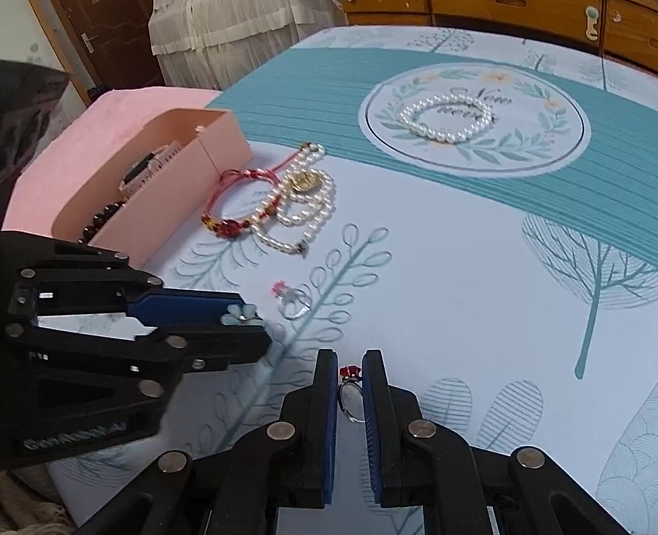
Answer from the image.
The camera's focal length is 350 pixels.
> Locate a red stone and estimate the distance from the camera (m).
<351, 388>, 0.15 m
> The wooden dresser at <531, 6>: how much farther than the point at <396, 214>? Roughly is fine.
0.39 m
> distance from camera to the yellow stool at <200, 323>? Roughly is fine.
No yellow stool in view, so I can't say.
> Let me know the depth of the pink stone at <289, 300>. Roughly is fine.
0.20 m
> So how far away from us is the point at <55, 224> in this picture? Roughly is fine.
0.27 m
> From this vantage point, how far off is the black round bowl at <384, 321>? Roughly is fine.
I can't see the black round bowl here.
